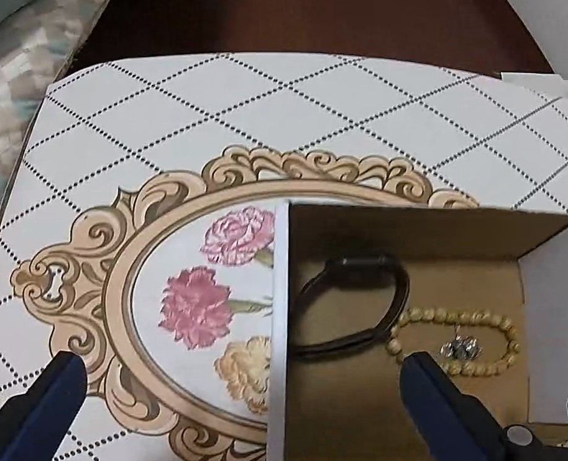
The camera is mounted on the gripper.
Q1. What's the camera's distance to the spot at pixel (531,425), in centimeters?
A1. Approx. 18.8 cm

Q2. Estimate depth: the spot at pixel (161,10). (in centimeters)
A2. Approx. 99.1 cm

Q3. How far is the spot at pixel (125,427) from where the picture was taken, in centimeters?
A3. Approx. 18.9 cm

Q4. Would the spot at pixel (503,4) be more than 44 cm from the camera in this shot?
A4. Yes

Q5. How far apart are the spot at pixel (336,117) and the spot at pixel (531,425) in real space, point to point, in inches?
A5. Approx. 10.2 in

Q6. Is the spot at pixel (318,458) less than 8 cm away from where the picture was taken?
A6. No

